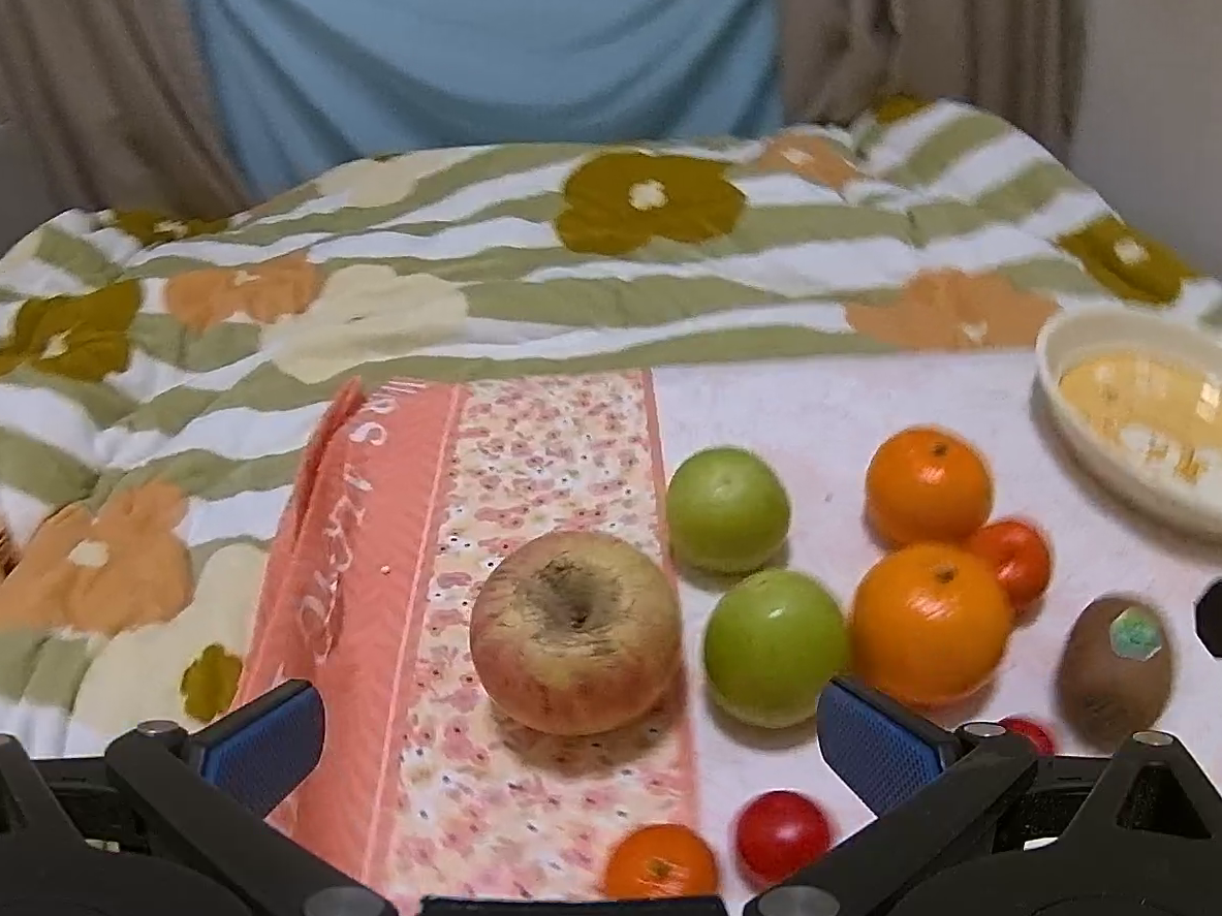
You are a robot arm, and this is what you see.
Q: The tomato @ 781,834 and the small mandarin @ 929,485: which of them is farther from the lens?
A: The small mandarin
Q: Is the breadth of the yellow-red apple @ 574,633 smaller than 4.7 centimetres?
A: No
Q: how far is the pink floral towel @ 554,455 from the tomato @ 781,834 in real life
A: Approx. 23.5 centimetres
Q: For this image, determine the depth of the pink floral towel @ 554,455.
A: Approx. 39.8 centimetres
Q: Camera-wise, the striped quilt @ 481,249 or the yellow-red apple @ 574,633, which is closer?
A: The yellow-red apple
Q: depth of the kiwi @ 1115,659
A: Approx. 22.1 centimetres
